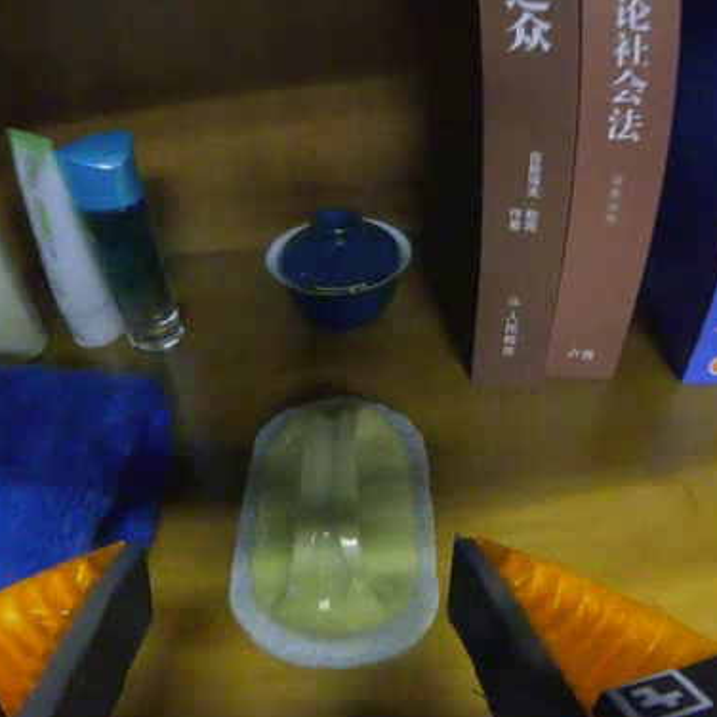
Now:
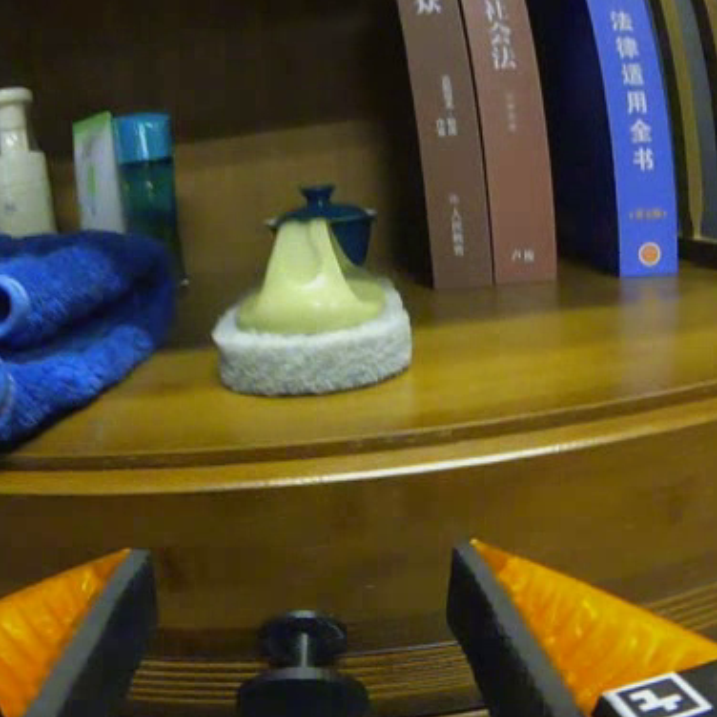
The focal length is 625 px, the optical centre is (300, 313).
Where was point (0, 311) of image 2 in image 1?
hidden
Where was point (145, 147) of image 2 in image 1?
[109, 194]
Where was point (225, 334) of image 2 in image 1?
[248, 608]
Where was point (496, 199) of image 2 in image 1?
[566, 298]
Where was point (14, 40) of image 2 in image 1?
out of view
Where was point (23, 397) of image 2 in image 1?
hidden
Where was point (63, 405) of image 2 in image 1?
hidden
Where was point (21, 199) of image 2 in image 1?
out of view
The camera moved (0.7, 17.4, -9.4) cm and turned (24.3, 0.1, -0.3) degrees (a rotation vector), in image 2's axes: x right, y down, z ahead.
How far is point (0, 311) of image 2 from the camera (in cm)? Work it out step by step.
Same point in image 1: hidden, so can't triangulate
Estimated depth ≈ 19.8 cm
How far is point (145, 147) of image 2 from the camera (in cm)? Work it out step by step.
Same point in image 1: (109, 194)
Lens distortion: too large to triangulate
Estimated depth ≈ 37.2 cm
